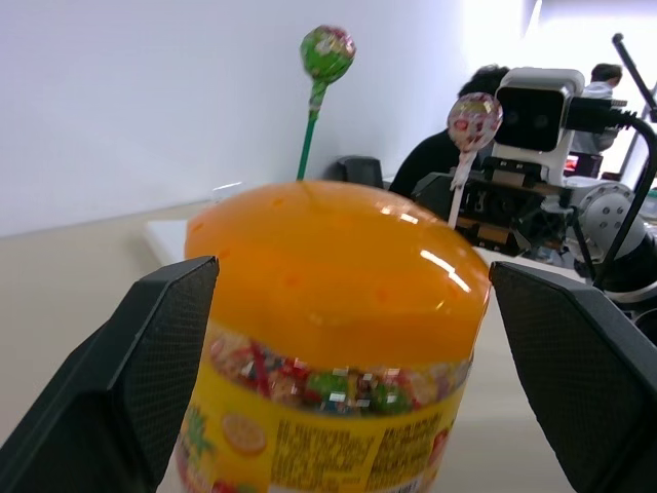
- Which is closer: the spot at (360, 438), the spot at (172, 406)? Return JSON.
- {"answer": "spot at (172, 406)"}
- Along the viewing direction, how far away is the spot at (561, 167)? I need it in cm. Return JSON.
- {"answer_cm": 24.3}
- distance from the spot at (136, 457) to the spot at (344, 429)? I need it in cm. Return JSON.
- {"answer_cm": 8.6}
- Need to know how much deeper the spot at (344, 429) is than the spot at (168, 448). I need it in cm. Return JSON.
- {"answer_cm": 6.3}
- Along the viewing direction, how far away is the spot at (573, 285)? I need it in cm. Return JSON.
- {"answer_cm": 7.7}
- The spot at (168, 448) to the spot at (360, 438), how far? I need it in cm. Return JSON.
- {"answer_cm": 8.2}
- The spot at (136, 457) is how far from the camera? I need it in cm. Return JSON.
- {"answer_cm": 6.3}
